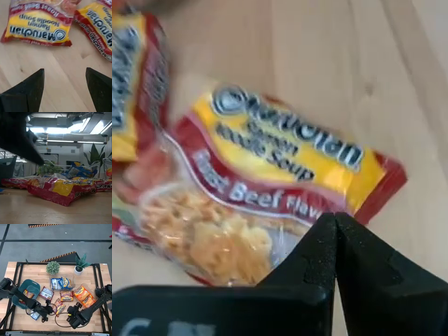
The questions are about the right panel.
From where the picture was taken, the red-and-yellow roast beef packet at 274,188 is about 15.3 cm away.
From the look of it, the spot at pixel 136,172 is 17.7 cm from the camera.
The distance from the camera to the spot at pixel 401,284 is 5.7 cm.
Looking through the camera, the spot at pixel 271,185 is about 15.4 cm away.
Looking at the spot at pixel 386,249 and the spot at pixel 326,194, the camera sits closer to the spot at pixel 386,249.
